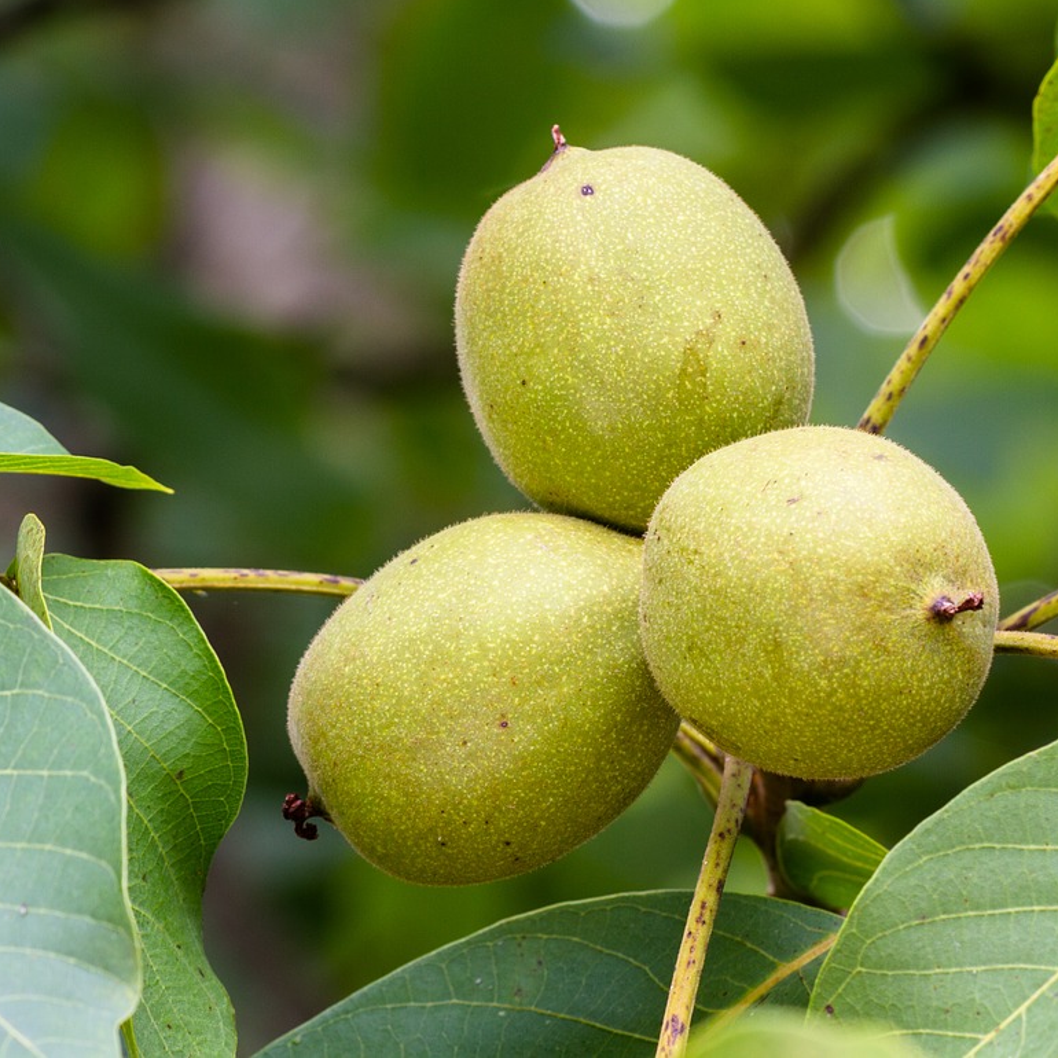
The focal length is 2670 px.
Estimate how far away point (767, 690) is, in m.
0.317
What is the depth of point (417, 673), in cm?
33.9
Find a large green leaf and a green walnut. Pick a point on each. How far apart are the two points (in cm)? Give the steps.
Large green leaf: pixel (573, 981), depth: about 34.6 cm
Green walnut: pixel (627, 329), depth: about 35.2 cm
Difference in the image plane: about 8.5 cm
Depth difference = 35.2 - 34.6 = 0.6 cm
Distance = sqrt(difference in the image plane^2 + depth difference^2) = sqrt(8.5^2 + 0.6^2) = 8.5 cm
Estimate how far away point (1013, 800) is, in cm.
30.8
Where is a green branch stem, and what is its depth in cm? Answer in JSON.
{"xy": [705, 907], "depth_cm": 32.4}
